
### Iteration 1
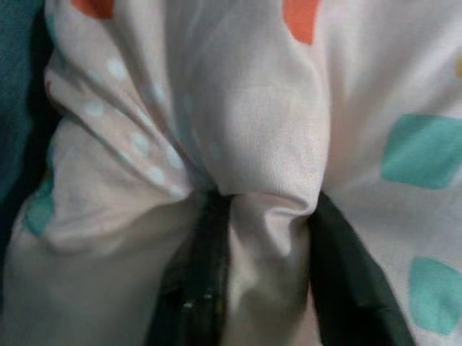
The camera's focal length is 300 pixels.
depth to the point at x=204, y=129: 8 centimetres.
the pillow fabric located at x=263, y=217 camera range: 8 centimetres.

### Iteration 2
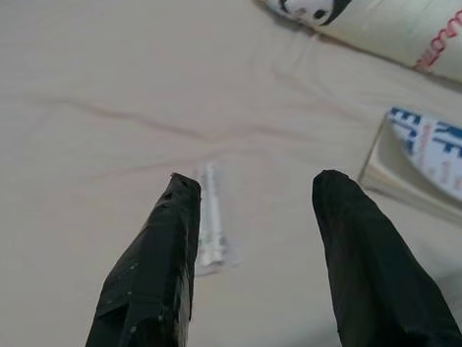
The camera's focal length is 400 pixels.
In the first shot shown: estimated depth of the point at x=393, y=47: 8 centimetres.
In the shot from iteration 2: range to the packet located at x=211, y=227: 47 centimetres.
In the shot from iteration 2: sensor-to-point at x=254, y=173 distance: 52 centimetres.
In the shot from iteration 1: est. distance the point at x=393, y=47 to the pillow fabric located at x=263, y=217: 6 centimetres.
